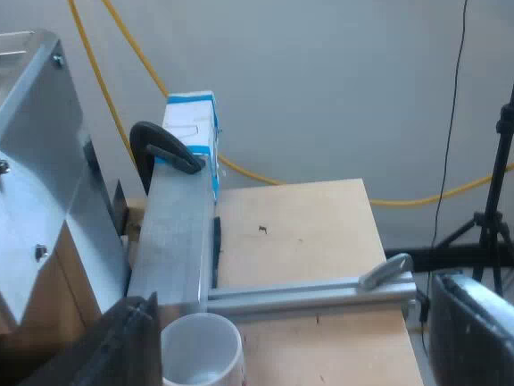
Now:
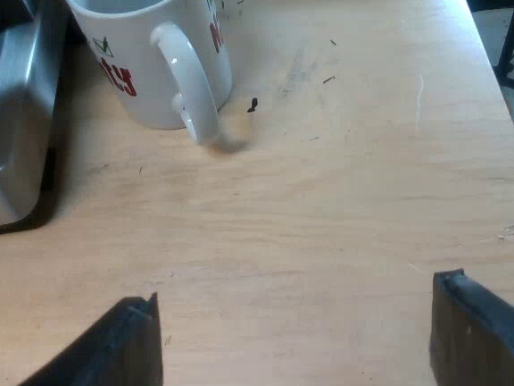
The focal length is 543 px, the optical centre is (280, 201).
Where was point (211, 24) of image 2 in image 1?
[242, 380]
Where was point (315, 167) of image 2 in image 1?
out of view
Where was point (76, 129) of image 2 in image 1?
out of view
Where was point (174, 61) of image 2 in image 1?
out of view
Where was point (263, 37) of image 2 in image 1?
[273, 368]
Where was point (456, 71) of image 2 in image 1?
out of view
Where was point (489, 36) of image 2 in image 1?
hidden
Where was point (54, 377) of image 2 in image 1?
on the gripper
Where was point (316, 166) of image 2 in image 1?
out of view
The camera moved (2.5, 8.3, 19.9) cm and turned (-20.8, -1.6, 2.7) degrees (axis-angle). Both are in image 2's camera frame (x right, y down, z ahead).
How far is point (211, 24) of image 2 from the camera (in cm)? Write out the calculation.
In image 1: (242, 380)
Lens distortion: small
Corrected for the turn = (242, 380) rotated by (20.8, 1.6, -2.7) degrees = (262, 178)
Disparity in y = 178 - 24 = 154 px
Pixels from centre = 178 - 201 = -23 px
Depth = (focal length · move down - pixels from centre · move ahead) / disparity = (543 · 8.3 - (-23) · 19.9) / 154 = (4506.9 - (-457.7)) / 154 = 4964.6 / 154 = 32.2 cm
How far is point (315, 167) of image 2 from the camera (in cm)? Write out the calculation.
In image 1: out of view, so can't triangulate
Estimated depth ≈ 34.1 cm
